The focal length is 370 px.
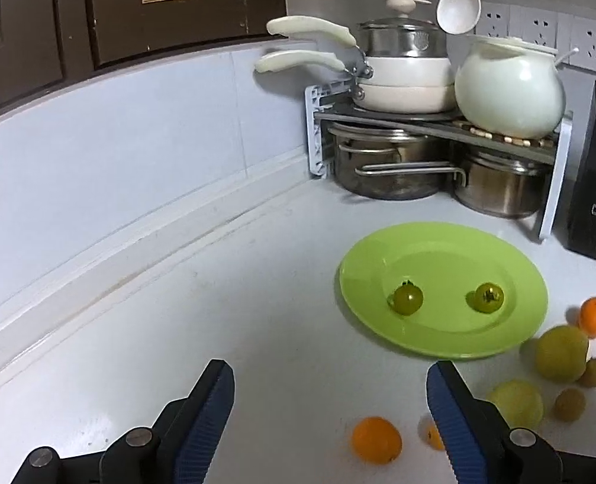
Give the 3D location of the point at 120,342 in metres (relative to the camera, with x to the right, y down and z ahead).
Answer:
(-0.190, 0.101, 0.343)

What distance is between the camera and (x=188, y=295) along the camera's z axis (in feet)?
1.312

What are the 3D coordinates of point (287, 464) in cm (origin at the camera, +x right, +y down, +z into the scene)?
(-1.0, 15.5, 22.2)

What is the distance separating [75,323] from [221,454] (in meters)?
0.261

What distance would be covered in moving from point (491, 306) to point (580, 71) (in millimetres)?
453

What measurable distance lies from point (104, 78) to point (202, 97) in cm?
14.2

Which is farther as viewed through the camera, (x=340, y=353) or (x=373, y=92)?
(x=373, y=92)

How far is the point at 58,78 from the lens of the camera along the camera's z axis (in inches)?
13.91

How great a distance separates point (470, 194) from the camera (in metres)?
0.498

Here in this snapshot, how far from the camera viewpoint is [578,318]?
293mm

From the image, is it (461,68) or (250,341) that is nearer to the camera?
(250,341)

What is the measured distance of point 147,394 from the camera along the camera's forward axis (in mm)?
284

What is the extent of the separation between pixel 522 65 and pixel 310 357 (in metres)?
0.402

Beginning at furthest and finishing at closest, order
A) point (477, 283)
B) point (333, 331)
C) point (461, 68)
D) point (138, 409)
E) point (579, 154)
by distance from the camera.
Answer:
point (579, 154) → point (461, 68) → point (477, 283) → point (333, 331) → point (138, 409)

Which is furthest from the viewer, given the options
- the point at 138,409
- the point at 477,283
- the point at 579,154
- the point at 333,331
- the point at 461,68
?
the point at 579,154

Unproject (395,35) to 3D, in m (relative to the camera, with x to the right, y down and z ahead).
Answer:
(0.133, -0.302, 0.454)

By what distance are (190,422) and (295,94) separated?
1.882 ft

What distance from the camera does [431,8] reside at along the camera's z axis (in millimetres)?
458

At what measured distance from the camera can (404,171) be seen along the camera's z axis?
0.471 meters

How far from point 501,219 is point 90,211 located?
55.7 cm

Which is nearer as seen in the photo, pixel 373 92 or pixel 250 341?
pixel 250 341

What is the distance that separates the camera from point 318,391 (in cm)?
27.5

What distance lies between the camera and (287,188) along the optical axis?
0.612m
